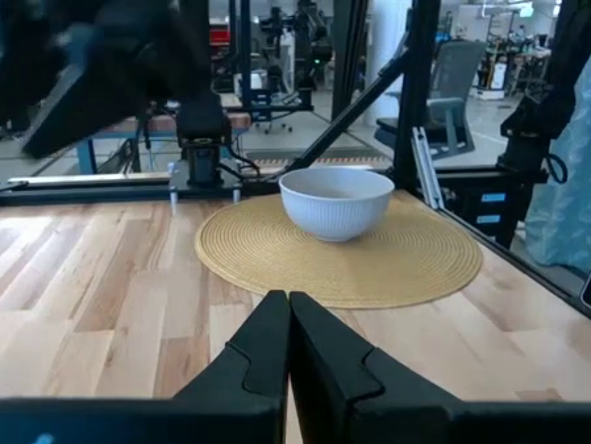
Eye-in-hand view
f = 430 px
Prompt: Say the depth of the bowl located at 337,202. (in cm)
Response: 51.4 centimeters

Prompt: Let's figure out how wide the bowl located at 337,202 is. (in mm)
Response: 133 millimeters

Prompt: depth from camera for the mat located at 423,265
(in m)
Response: 0.513 meters

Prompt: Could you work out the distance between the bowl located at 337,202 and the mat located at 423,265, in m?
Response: 0.129 meters

